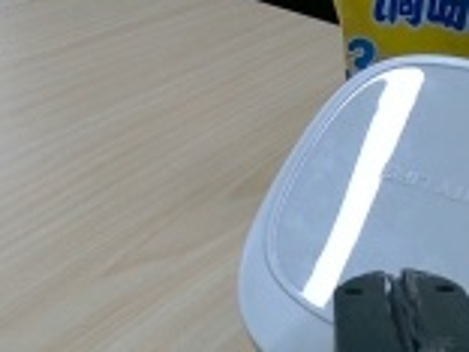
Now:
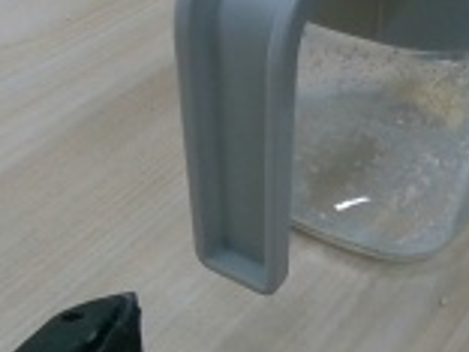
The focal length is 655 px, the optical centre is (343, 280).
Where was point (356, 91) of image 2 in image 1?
out of view
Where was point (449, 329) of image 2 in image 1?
out of view
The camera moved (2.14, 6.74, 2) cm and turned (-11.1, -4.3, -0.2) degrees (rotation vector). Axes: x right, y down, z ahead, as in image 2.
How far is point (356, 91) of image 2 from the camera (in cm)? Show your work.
Same point in image 1: out of view, so can't triangulate
Depth: about 14.9 cm
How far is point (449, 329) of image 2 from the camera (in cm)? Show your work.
Same point in image 1: out of view, so can't triangulate
Depth: about 17.2 cm
